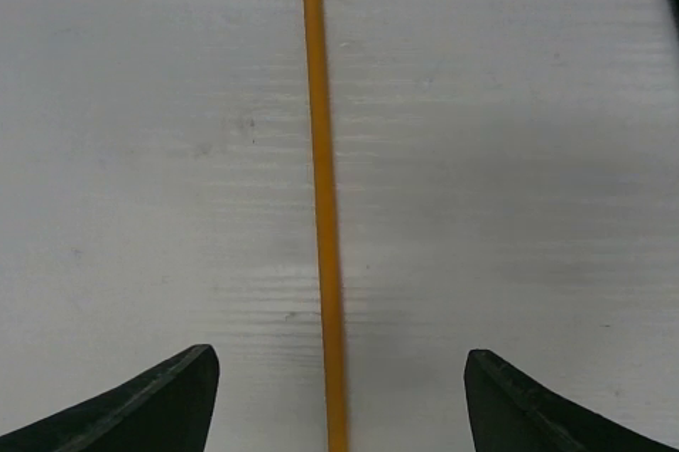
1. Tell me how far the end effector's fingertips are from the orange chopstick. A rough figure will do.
92 mm
